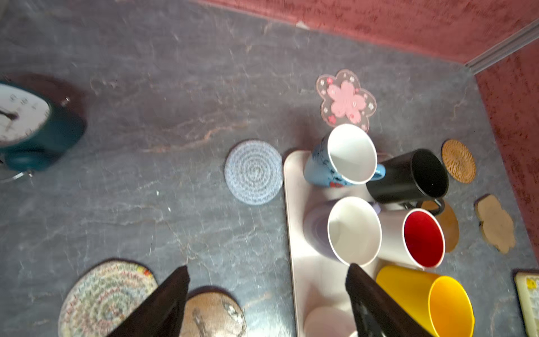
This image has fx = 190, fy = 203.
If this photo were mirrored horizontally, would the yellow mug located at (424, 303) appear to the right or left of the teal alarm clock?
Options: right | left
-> left
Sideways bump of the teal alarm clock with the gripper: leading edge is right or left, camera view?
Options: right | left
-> left
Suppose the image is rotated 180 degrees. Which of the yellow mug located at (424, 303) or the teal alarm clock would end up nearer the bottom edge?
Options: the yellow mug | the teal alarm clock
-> the teal alarm clock
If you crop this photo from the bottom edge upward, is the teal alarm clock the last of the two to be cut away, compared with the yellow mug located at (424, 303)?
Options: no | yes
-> yes
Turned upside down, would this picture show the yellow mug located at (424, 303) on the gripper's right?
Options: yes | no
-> no
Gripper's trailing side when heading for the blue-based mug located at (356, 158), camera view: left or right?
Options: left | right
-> left
